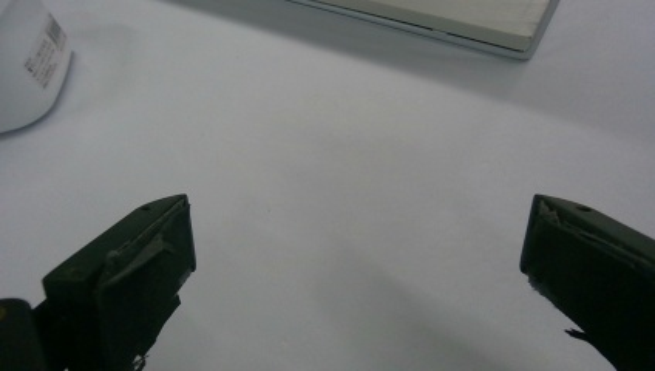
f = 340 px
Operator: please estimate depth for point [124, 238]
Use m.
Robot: Approximately 0.066 metres
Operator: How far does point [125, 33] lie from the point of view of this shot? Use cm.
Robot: Approximately 27.0 centimetres
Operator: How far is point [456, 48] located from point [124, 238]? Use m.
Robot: Approximately 0.229 metres
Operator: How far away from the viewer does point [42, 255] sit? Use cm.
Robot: Approximately 15.8 centimetres
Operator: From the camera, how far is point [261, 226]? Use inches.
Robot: Approximately 6.2 inches
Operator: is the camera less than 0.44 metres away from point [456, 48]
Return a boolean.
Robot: True
